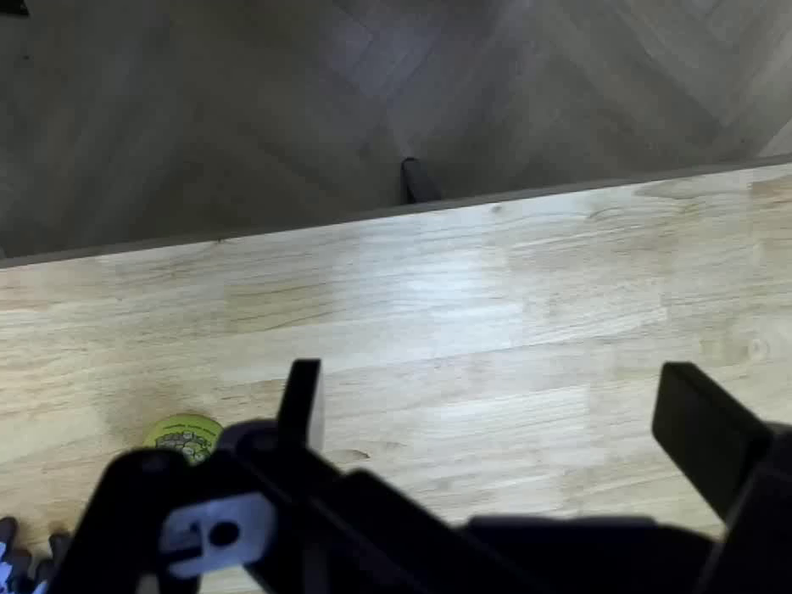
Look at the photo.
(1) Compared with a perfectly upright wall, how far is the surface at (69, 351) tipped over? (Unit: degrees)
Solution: 90°
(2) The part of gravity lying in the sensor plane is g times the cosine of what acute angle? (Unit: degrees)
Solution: 66°
